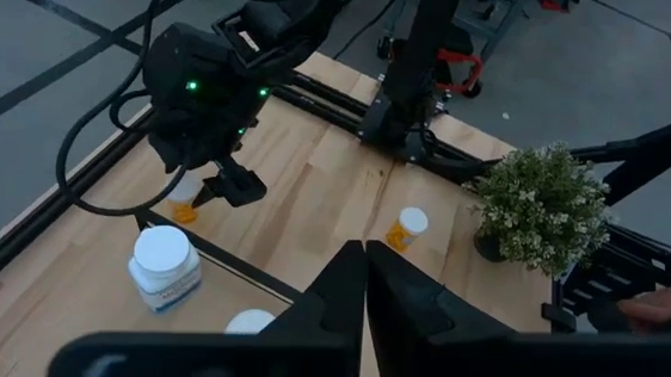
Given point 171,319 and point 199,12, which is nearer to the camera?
point 171,319

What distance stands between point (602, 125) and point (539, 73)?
1.802ft

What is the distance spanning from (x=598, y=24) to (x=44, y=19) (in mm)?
4220

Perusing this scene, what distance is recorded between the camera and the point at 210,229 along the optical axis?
21.99 inches

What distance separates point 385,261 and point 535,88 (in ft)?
9.617

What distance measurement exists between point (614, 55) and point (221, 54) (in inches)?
153.90

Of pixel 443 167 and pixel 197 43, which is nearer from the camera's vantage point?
pixel 197 43

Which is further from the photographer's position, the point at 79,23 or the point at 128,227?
the point at 79,23

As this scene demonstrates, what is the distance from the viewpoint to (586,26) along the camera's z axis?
11.305 feet

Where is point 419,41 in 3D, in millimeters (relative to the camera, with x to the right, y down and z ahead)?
(123, -215, 566)

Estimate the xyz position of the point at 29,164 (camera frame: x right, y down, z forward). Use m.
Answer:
(-1.129, -0.090, 1.404)

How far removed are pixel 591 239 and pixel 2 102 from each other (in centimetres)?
199.6

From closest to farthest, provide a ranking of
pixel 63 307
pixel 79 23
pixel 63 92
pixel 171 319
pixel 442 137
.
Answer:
pixel 171 319 < pixel 63 307 < pixel 442 137 < pixel 63 92 < pixel 79 23

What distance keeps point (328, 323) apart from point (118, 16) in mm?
2399

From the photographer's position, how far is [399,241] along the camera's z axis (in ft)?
1.993

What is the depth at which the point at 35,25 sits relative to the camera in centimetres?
180.3

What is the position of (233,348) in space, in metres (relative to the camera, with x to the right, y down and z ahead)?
(-0.009, 0.015, 0.034)

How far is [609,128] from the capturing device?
2.568 m

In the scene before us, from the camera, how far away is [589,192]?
49.3 centimetres

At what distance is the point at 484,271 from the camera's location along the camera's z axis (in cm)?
64.6

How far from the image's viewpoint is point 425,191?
71.5 centimetres

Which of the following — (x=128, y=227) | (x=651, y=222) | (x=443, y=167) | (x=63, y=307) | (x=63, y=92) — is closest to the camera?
(x=63, y=307)

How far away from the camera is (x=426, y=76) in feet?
2.016
